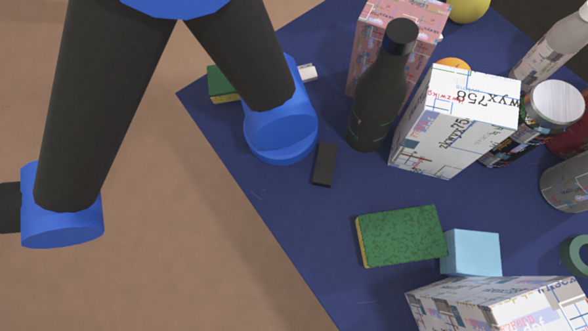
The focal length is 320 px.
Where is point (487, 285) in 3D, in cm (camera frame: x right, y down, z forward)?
(18.0, 11.1, 29.9)

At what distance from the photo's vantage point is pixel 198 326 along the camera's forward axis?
102.8cm

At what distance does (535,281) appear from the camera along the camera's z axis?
0.252m

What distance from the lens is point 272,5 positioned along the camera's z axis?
1449mm

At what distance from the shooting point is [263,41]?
11.21 inches

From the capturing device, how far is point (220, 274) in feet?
3.530

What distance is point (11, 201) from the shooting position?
39.2 cm

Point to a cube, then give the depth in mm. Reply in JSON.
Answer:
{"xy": [471, 254], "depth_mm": 395}

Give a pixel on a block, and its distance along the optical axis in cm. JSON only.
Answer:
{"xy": [325, 165], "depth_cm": 48.2}

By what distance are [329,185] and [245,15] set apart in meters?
0.282

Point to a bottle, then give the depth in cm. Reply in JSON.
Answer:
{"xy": [381, 88], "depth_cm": 35.2}

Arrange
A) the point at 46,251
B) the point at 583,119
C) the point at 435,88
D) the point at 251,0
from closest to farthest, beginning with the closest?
the point at 251,0 < the point at 435,88 < the point at 583,119 < the point at 46,251

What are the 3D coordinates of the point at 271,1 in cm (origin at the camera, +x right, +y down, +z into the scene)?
(-10.3, -74.3, 145.7)

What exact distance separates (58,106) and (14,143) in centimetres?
136.8

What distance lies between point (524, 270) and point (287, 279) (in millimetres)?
745

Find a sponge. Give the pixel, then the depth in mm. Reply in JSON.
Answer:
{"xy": [400, 236], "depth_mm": 425}

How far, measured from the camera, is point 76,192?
0.359 metres

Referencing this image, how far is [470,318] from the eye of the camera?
261 mm

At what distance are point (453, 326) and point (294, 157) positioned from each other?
284mm

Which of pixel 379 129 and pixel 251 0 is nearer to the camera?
pixel 251 0
